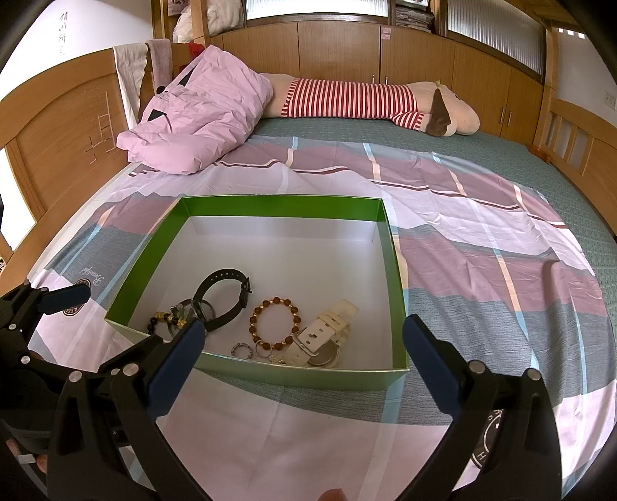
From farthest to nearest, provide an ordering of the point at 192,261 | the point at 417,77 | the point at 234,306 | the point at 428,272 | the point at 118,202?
1. the point at 417,77
2. the point at 118,202
3. the point at 192,261
4. the point at 428,272
5. the point at 234,306

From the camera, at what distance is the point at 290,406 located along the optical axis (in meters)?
0.179

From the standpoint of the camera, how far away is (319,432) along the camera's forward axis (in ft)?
0.523

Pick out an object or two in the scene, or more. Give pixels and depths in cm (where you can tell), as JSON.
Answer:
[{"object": "plaid bedsheet", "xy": [482, 239], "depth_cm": 31.3}, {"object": "wooden headboard", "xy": [58, 127]}, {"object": "striped plush toy", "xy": [366, 102], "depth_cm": 74.8}, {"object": "crumpled pink quilt", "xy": [201, 123], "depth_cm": 53.1}, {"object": "wooden cabinets", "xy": [339, 50], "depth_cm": 78.1}]

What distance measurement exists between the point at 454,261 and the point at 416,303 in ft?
0.299

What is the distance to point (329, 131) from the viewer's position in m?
0.670

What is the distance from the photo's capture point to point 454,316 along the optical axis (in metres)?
0.225

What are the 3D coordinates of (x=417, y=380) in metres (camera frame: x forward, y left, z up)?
(0.184, -0.108, -0.124)

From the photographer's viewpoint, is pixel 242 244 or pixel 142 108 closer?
pixel 242 244

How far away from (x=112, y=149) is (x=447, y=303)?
878 mm

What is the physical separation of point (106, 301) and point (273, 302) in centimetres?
26.0

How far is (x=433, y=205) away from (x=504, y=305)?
22.3 cm

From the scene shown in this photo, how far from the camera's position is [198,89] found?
1.767ft

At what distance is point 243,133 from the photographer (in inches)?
23.69

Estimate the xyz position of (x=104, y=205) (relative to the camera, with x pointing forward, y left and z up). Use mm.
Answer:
(452, 527, 119)

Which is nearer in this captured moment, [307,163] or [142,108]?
[307,163]

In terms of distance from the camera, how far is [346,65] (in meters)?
0.830

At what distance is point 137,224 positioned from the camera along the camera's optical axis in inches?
14.89
